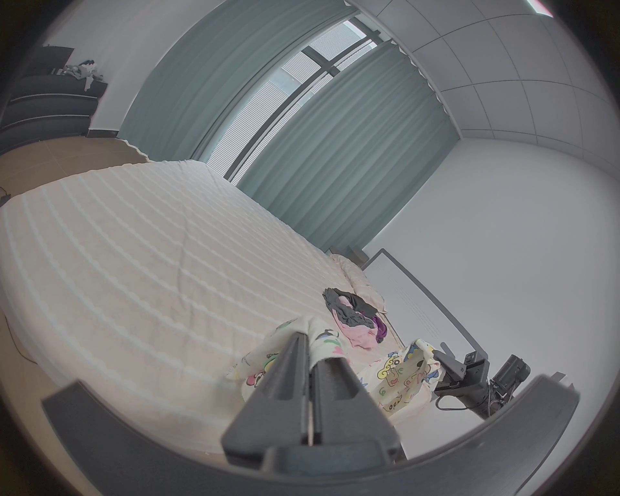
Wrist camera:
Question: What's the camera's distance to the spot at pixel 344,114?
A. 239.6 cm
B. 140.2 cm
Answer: B.

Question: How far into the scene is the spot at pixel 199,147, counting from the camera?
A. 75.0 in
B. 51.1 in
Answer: B.

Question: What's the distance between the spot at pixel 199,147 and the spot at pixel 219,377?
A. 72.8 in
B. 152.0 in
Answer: A.

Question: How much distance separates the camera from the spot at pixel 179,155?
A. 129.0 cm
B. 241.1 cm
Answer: A.

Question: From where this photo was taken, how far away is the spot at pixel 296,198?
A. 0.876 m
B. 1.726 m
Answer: B.

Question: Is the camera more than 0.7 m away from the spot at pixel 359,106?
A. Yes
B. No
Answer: A.

